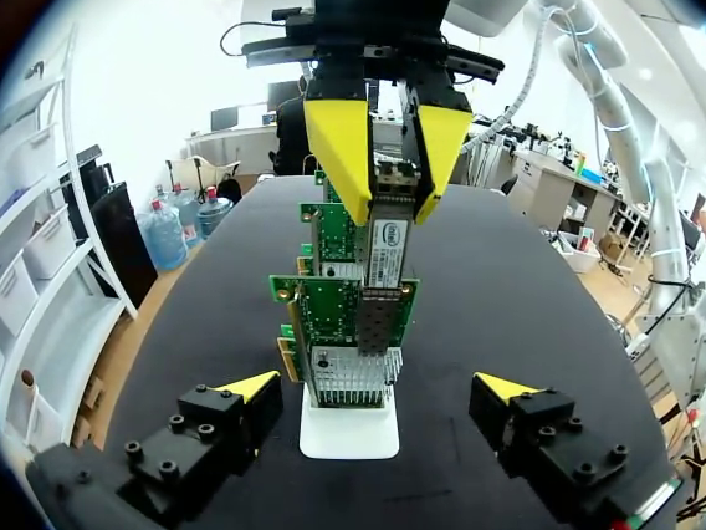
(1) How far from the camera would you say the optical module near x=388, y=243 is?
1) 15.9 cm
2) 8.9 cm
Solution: 2)
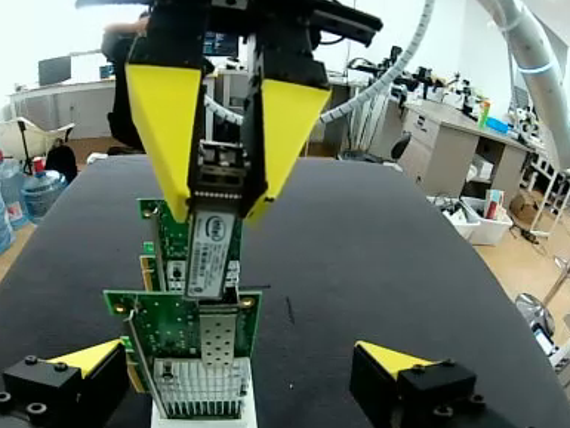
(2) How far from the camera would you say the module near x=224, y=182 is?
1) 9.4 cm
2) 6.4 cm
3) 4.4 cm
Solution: 1)
